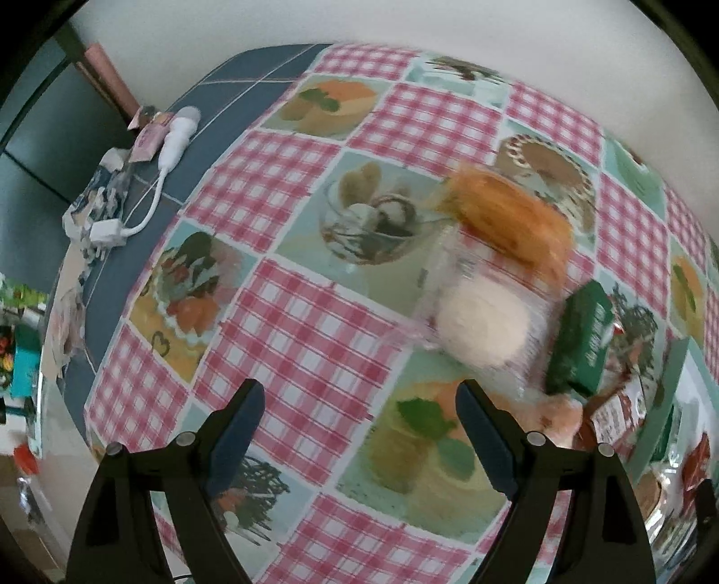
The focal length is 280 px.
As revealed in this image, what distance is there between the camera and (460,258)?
0.468 ft

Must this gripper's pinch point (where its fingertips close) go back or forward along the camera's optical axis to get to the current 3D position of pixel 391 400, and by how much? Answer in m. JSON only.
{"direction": "forward", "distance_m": 0.031}

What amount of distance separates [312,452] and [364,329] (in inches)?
3.42

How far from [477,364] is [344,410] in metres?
0.084

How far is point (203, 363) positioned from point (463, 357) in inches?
7.04

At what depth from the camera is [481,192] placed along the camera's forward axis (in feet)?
0.491

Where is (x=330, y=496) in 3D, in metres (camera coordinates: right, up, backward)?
(-0.018, -0.122, -0.149)

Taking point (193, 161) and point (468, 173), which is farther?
point (193, 161)

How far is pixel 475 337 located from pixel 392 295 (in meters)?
0.065

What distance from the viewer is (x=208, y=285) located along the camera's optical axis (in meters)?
0.198

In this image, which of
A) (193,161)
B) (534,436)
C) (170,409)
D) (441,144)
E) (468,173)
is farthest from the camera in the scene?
(193,161)

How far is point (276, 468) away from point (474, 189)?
221 mm

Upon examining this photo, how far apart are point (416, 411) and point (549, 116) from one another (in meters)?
0.323

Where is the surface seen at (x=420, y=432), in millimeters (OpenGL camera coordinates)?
(38, -76, -154)

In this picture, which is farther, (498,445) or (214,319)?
(214,319)

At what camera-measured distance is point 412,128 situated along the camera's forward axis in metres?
0.216

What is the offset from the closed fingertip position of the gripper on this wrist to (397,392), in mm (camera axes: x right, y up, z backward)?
(25, -17, -32)

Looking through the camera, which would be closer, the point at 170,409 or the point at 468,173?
the point at 468,173

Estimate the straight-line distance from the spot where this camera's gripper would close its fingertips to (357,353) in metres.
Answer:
0.042

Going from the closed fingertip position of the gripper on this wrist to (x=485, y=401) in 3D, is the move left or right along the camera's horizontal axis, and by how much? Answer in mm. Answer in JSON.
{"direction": "right", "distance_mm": 46}

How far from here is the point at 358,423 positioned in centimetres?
16.0

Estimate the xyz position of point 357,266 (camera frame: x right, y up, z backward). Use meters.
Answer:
(0.000, 0.028, -0.187)

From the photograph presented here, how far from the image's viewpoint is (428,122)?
0.215 meters

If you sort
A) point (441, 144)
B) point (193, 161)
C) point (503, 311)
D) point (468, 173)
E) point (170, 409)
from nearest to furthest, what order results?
point (503, 311), point (468, 173), point (170, 409), point (441, 144), point (193, 161)

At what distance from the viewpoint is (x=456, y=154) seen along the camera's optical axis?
203mm

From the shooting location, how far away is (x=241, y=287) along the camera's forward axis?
0.194 m

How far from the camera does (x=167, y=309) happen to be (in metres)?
0.199
